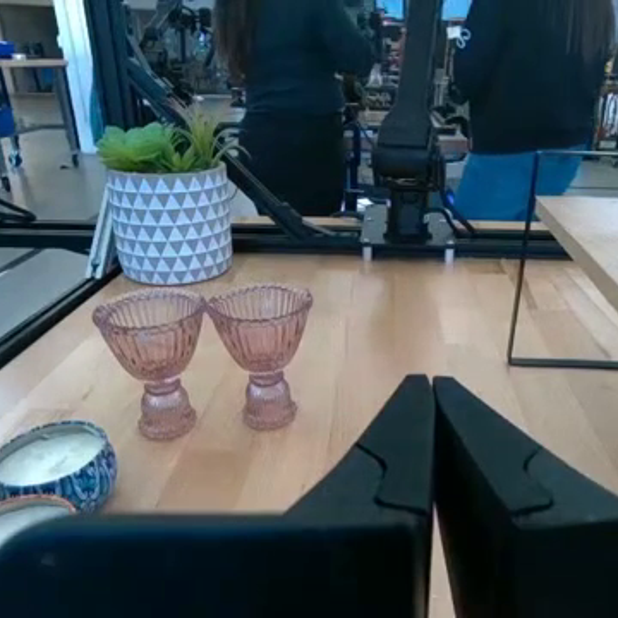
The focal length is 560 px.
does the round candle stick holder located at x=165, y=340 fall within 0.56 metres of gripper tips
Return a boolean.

true

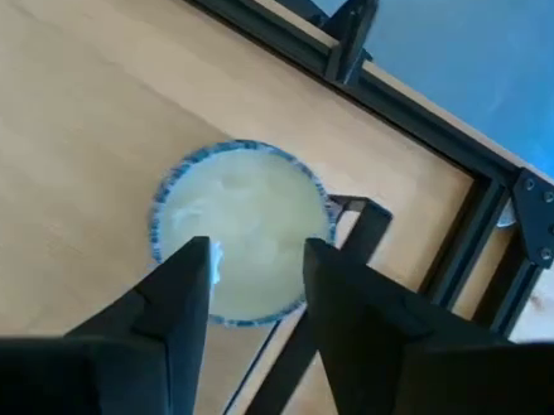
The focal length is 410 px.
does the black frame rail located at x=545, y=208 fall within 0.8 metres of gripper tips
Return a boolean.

true

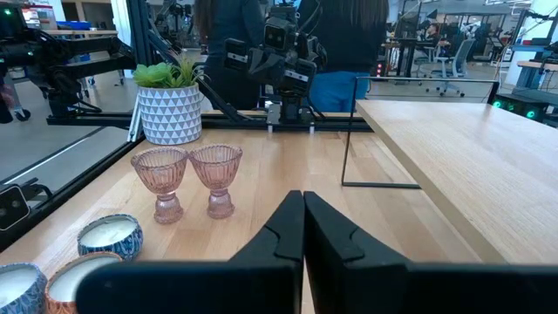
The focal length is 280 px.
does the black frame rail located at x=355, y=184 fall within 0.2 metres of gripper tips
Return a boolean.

false

